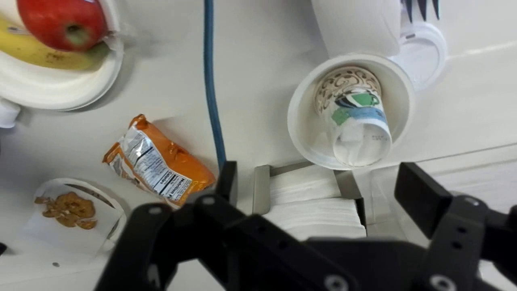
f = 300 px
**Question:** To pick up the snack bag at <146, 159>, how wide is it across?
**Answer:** 78 millimetres

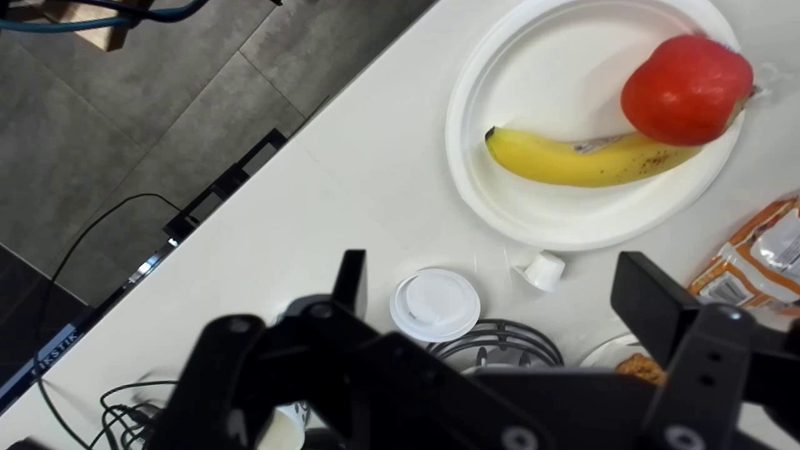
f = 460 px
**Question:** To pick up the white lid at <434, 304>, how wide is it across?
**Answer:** 93 millimetres

